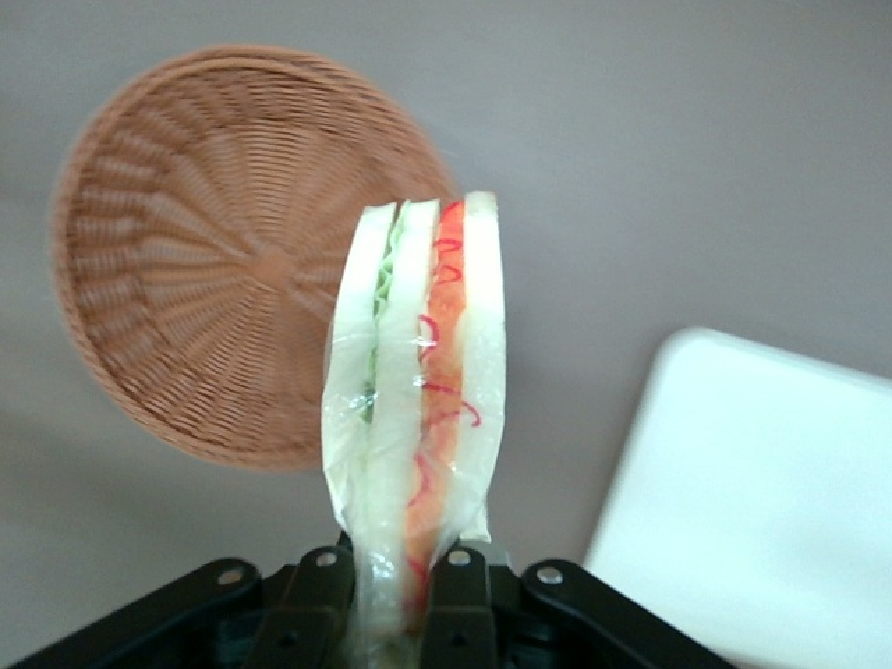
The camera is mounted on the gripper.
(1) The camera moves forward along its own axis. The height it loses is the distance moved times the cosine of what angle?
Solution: 9 deg
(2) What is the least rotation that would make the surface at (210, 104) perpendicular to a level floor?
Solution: 31 deg
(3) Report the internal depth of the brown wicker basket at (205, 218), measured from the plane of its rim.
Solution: 4.6 centimetres
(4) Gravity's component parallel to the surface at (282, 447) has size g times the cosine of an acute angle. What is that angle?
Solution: 39 deg
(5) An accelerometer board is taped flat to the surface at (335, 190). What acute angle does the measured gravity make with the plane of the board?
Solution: 88 deg
